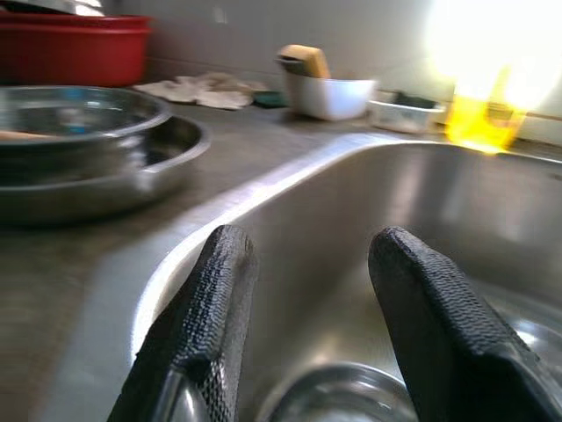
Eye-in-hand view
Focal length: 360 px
The z-distance from the camera to the surface at (189,200) is 25.1 centimetres.
Measured from the camera, the surface at (510,145) is 43.3 centimetres away.
Seen from the camera, the surface at (464,224) lies at a depth of 44.4 centimetres.
From the lens, the surface at (91,339) is about 13.4 centimetres away.
